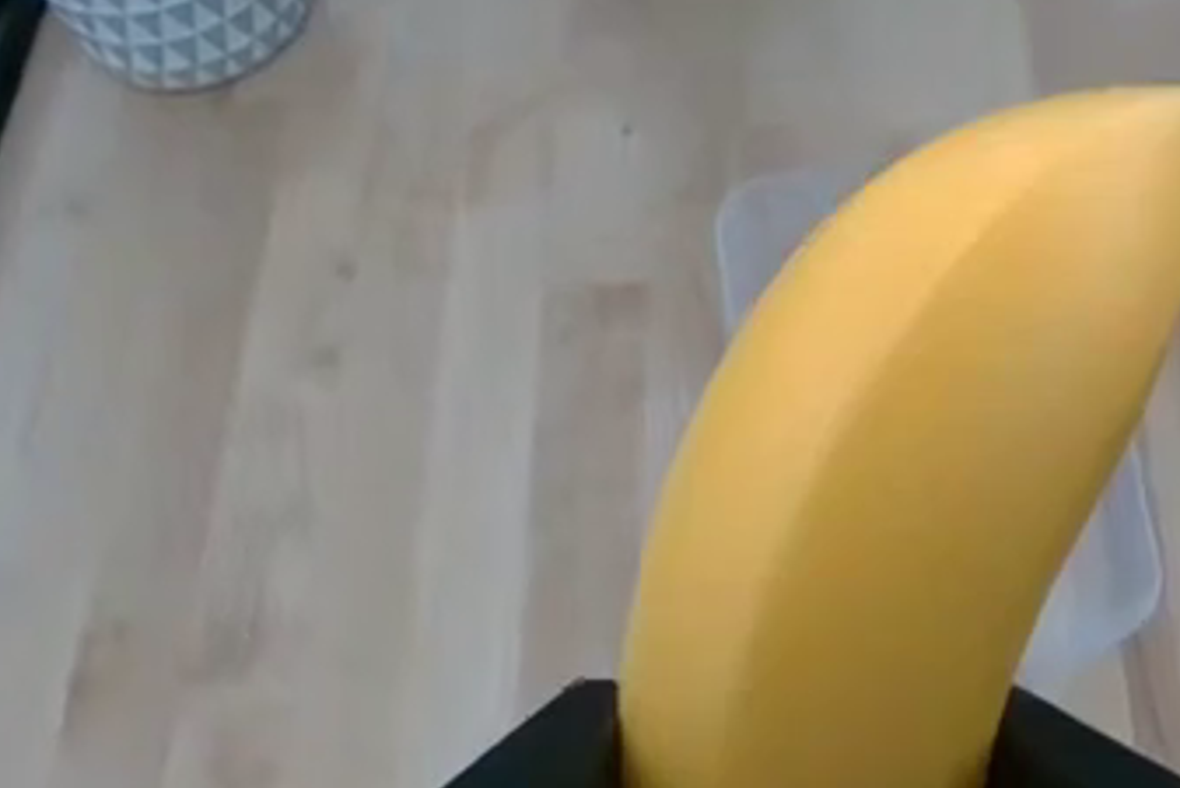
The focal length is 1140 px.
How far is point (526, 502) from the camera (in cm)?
48.1
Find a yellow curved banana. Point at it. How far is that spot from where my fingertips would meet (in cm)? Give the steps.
Where the fingertips would meet: at (810, 744), depth ≈ 11.0 cm
Yellow curved banana: at (912, 429), depth ≈ 8.6 cm
Ahead = object depth − fingertip depth = 8.6 − 11.0 = -2.4 cm
Right of the fingertips ≈ 0.6 cm
Down from the fingertips ≈ -2.8 cm
Total distance = √(ahead² + right² + down²) = √((-2.4)² + 0.6² + (-2.8)²) = 3.7 cm
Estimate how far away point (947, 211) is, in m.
0.09
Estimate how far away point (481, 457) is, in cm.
49.1
